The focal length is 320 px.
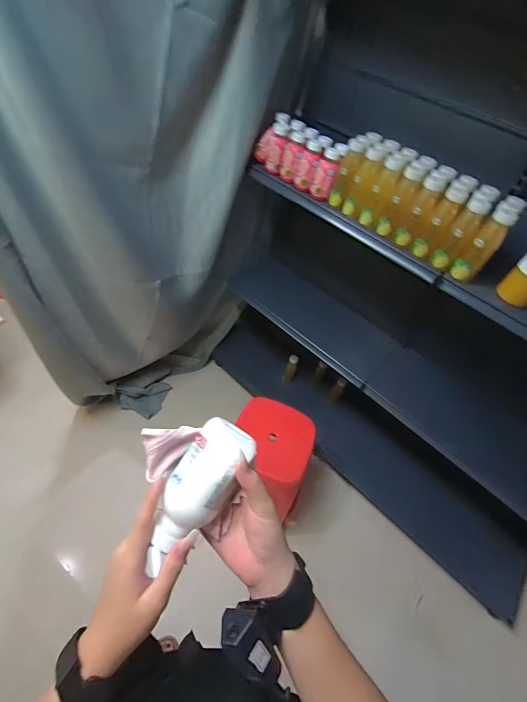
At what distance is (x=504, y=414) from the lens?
1043 millimetres

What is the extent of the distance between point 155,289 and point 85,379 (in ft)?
1.702

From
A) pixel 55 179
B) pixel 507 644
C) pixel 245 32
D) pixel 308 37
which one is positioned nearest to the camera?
pixel 55 179

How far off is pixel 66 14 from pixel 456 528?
1.969 m

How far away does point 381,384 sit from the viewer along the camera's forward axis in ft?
4.247

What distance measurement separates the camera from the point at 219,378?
5.670 feet

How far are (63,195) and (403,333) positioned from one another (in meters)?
1.159

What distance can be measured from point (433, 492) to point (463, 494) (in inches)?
4.49

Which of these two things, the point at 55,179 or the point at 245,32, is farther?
the point at 245,32

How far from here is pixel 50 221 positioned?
78.2 cm

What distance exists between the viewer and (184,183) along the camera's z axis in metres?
0.945

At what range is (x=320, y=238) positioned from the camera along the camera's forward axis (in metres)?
1.364

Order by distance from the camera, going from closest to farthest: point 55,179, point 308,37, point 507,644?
point 55,179 → point 308,37 → point 507,644

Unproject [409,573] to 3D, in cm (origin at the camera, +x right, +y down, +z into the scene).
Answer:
(64.1, 97.8, 142.3)

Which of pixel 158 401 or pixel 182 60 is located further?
pixel 158 401

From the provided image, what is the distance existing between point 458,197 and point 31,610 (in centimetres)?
183.8

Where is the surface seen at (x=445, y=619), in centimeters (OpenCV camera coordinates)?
(73.9, 109.0, 131.6)

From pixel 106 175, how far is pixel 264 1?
56.6 centimetres

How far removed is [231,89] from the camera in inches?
34.00

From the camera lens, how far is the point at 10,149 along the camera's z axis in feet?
2.096

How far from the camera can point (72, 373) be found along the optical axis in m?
1.221

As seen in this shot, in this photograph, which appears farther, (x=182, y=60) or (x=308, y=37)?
(x=308, y=37)

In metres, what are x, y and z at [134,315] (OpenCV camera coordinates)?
(-0.455, -0.124, 1.140)
